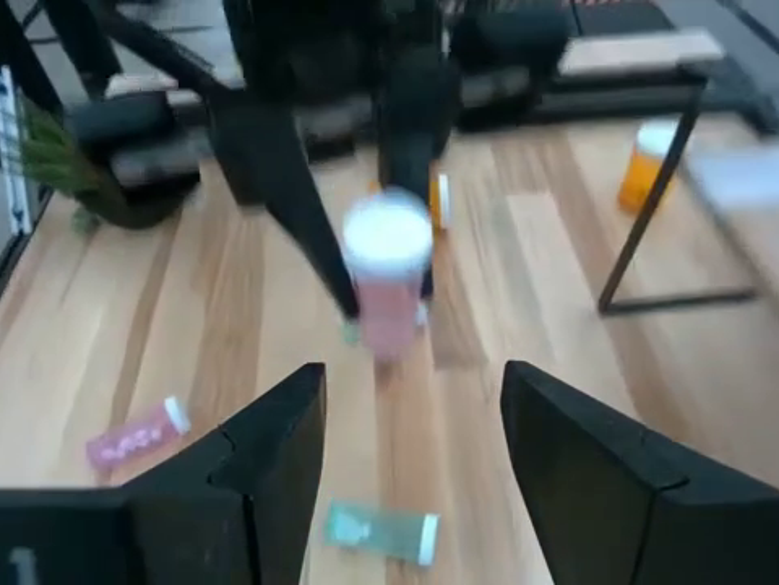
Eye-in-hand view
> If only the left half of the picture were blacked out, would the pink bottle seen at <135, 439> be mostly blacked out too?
Yes
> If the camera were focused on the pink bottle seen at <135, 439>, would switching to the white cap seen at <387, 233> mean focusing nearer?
Yes
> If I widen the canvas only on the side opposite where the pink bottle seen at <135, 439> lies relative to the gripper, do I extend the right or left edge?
Right
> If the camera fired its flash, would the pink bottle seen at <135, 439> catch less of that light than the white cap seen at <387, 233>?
Yes
